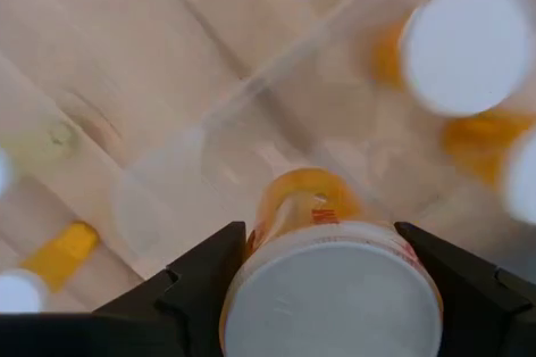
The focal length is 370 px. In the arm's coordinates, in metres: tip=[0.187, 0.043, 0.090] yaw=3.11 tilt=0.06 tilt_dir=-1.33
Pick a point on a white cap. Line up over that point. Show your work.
White cap: pixel (325, 306)
Where the gripper would land: (325, 236)
Error right in the image ≈ -0.003 m
Error up in the image ≈ 0.003 m
Image right, in the arm's axes = (cos(yaw), sin(yaw)) = (cos(3.11), sin(3.11)) = (-1.000, 0.032)
Image up, in the arm's axes = (-sin(yaw), cos(yaw)) = (-0.032, -1.000)
Move = error right × image right + error up × image up = -0.003 × (-1.000, 0.032) + 0.003 × (-0.032, -1.000) = (0.003, -0.003) m
New position = tip + move = (0.187, 0.043) + (0.003, -0.003) = (0.190, 0.040) m
Distance to move = √(0.003² + (-0.003)²) = 0.004 m
Lined up before moving (within 0.02 m)? 0.004 < 0.02, so yes
